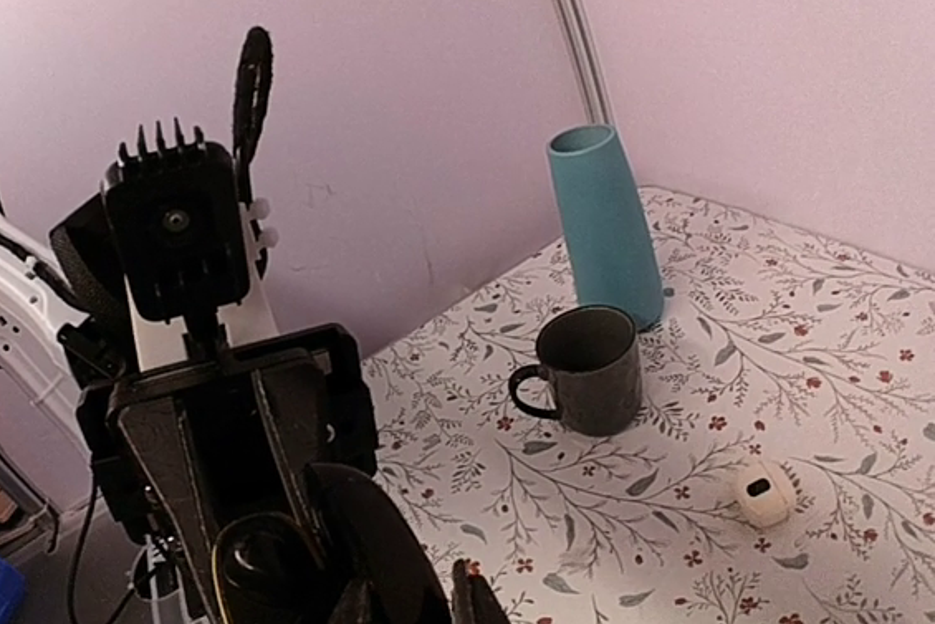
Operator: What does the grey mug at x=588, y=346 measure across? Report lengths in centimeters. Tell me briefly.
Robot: The grey mug at x=588, y=346 is approximately 10.0 cm in width.
